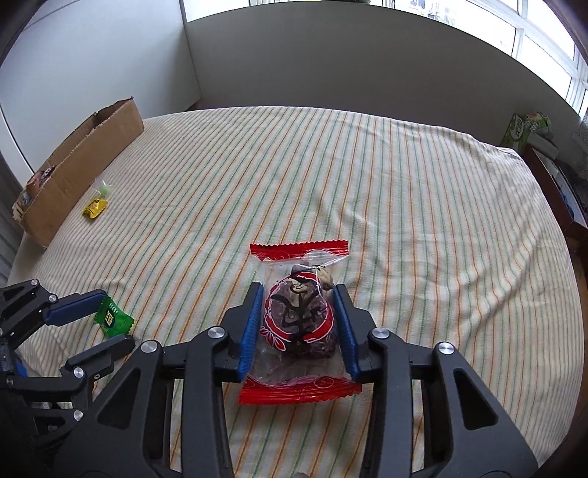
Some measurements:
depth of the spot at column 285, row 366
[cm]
Around 8.7 cm.
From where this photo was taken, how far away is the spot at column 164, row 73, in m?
Its depth is about 0.470 m.
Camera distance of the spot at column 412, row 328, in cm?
I'd estimate 10.8 cm.
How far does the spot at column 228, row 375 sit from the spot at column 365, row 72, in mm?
Close to 707 mm.
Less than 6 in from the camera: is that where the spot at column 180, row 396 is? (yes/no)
yes
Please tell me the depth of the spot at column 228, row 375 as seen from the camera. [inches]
It's roughly 2.5 in from the lens.
